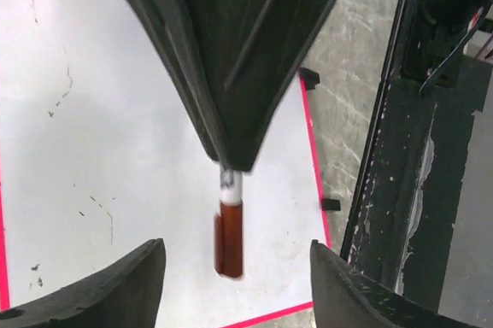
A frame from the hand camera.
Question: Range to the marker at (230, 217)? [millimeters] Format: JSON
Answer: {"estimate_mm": 168}

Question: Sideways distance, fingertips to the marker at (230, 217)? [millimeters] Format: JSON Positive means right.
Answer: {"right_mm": -4}

